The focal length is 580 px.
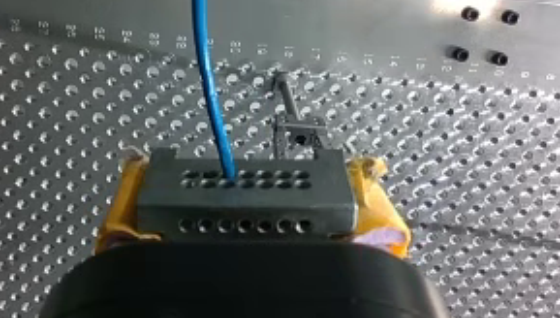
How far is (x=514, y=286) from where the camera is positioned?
550 millimetres

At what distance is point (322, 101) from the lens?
474 mm

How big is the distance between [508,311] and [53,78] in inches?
17.90

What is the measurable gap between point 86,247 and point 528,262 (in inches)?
15.60

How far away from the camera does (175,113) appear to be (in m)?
0.469

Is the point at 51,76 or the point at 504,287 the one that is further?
the point at 504,287

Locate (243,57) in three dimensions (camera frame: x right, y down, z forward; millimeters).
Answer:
(-29, -80, 456)

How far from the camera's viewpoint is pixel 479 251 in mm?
533

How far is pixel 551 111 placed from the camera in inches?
19.11

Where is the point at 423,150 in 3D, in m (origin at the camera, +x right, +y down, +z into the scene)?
(0.119, -0.007, 0.493)

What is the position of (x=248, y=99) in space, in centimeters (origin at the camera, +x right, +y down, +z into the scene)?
(-2.5, -4.8, 46.9)

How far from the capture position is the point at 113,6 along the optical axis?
0.433m

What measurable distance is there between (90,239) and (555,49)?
0.414 m

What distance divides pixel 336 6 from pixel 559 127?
210 millimetres

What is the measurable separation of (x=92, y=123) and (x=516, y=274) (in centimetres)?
39.8

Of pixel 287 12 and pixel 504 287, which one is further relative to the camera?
pixel 504 287

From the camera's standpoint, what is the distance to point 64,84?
0.452 meters

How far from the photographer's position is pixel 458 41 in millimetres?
459

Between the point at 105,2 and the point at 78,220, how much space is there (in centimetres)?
18.9

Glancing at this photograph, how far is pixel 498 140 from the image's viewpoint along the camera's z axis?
493 mm
